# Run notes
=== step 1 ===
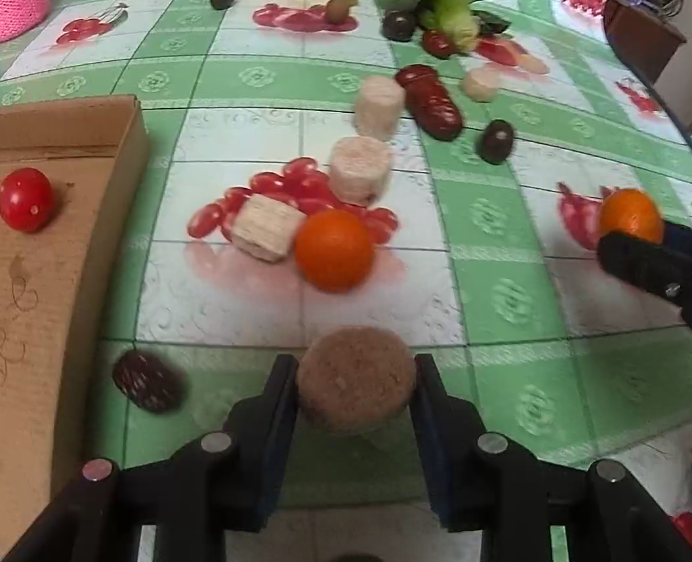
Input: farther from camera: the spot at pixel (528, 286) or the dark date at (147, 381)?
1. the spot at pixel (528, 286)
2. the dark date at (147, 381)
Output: 1
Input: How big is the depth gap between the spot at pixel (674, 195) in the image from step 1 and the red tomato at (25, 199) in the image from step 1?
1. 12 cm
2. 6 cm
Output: 1
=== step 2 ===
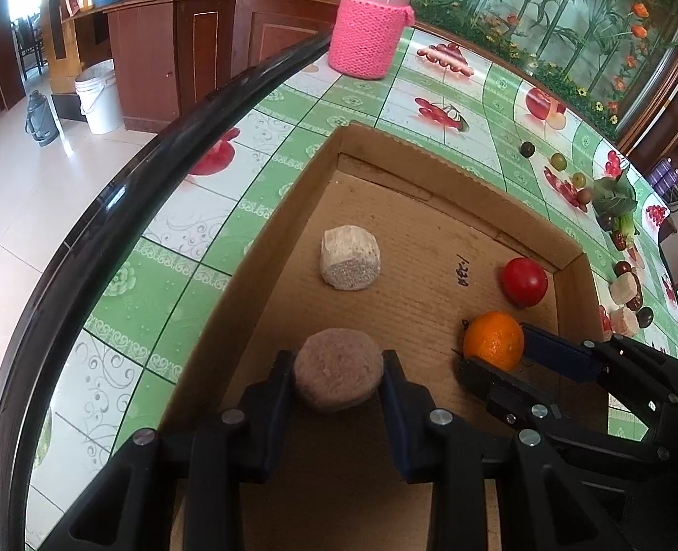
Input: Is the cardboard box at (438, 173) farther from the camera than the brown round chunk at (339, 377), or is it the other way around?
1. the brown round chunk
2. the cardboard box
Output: 2
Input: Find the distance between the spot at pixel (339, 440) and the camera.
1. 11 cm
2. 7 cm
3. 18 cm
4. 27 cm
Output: 1
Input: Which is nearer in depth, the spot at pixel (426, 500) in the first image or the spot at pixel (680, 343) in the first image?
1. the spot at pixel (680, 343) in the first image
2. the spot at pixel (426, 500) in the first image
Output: 2
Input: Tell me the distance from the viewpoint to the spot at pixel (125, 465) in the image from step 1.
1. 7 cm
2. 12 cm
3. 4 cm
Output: 2
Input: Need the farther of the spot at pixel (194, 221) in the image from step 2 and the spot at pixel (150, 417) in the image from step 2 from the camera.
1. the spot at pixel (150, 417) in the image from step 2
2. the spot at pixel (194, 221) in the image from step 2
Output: 2
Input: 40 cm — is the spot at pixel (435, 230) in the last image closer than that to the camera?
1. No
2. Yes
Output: 2
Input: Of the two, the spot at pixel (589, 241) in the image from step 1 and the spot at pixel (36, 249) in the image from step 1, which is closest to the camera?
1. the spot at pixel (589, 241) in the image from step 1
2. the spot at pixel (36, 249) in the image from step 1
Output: 2
